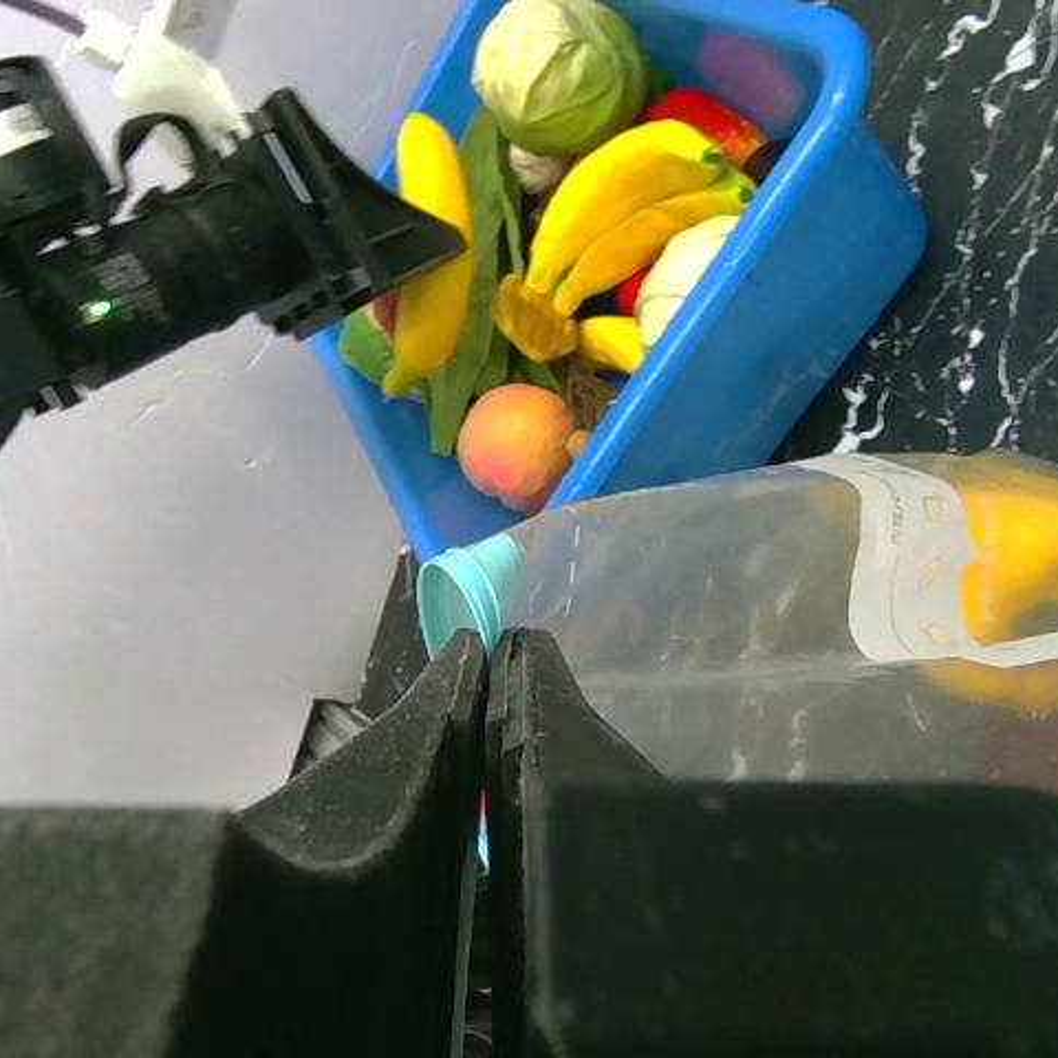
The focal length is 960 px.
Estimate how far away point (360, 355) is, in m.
0.625
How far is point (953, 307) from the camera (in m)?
0.442
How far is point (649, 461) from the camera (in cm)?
42.9
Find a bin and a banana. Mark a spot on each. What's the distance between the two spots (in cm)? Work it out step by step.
Bin: pixel (827, 243), depth ≈ 40.8 cm
Banana: pixel (657, 159), depth ≈ 47.7 cm
Difference across the image ≈ 9.0 cm
Depth difference = 47.7 - 40.8 = 6.9 cm
Straight-line distance = √(difference across the image² + depth difference²) = √(9.0² + 6.9²) = 11.3 cm
